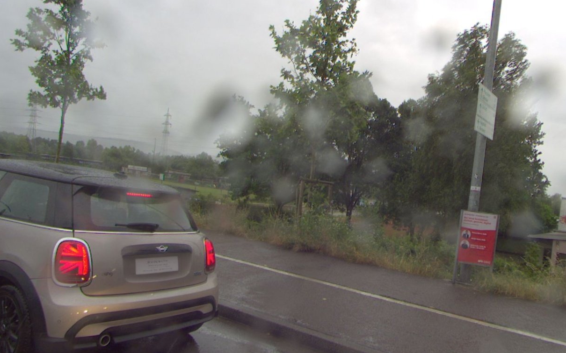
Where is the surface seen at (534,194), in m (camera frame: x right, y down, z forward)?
(26.77, 1.77, 46.29)

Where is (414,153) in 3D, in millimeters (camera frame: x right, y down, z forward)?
(10764, -1837, 36918)

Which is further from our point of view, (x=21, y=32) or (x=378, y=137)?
(x=378, y=137)

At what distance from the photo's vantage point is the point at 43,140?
2275cm

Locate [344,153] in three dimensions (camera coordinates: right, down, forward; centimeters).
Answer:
(562, -196, 4100)

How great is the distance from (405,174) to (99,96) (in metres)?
27.8

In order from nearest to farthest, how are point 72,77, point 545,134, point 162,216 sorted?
1. point 162,216
2. point 72,77
3. point 545,134

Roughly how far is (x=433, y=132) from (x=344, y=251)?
24.9 meters

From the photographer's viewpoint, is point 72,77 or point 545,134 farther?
point 545,134

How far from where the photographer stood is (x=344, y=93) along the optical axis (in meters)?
11.0

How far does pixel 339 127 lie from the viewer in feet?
36.0

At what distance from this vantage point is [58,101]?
18.1 metres

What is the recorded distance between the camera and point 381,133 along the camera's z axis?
38848mm

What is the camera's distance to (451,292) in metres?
7.07

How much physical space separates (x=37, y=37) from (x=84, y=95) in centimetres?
253

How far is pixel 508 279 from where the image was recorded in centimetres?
710

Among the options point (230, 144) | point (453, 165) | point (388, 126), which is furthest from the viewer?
point (230, 144)

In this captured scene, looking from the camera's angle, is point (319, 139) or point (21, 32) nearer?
point (319, 139)

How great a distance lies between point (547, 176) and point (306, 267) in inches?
1912

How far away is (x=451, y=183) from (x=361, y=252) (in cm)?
2533

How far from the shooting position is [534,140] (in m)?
48.4

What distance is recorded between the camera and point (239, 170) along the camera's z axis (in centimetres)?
4584

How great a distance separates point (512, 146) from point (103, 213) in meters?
35.3
